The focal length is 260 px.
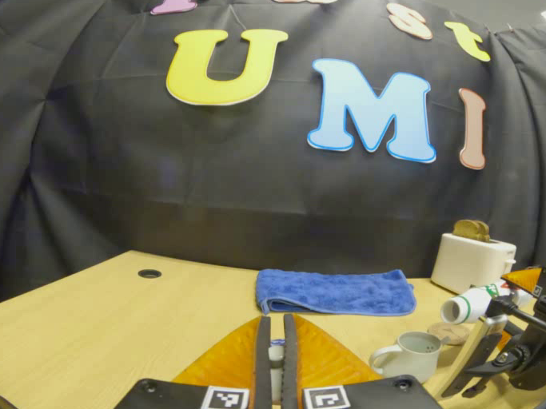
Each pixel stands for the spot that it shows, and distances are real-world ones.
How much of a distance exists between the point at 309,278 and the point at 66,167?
784 mm

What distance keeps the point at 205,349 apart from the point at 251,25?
94.3 cm

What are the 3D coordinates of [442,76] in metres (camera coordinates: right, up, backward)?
(0.585, 0.510, -0.640)

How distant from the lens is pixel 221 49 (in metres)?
0.63

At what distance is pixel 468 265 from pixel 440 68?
29.34 inches

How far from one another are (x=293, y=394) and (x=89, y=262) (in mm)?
843

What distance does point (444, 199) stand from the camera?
662 millimetres

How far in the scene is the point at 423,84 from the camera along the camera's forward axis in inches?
25.06

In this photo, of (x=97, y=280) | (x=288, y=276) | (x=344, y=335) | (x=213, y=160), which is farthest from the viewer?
(x=213, y=160)

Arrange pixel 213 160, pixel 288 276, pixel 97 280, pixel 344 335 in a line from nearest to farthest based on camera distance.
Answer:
1. pixel 344 335
2. pixel 97 280
3. pixel 288 276
4. pixel 213 160

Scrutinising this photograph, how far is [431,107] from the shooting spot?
25.51 inches

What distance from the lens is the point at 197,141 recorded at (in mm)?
645

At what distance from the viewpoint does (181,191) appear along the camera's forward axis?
65.5 cm

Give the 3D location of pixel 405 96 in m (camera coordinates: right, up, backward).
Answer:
(0.398, 0.373, -0.640)

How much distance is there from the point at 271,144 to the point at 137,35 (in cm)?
64.9

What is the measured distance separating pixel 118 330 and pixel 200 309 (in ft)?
0.55

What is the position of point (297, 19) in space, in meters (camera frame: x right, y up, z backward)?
(0.078, 0.697, -0.639)

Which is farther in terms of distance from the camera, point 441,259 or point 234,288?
point 441,259

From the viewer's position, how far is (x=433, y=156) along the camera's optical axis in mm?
645

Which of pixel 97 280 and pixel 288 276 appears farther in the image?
pixel 288 276

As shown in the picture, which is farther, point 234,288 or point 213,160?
point 213,160

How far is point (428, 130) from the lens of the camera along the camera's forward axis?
0.65 meters

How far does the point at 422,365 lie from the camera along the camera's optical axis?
0.20 metres
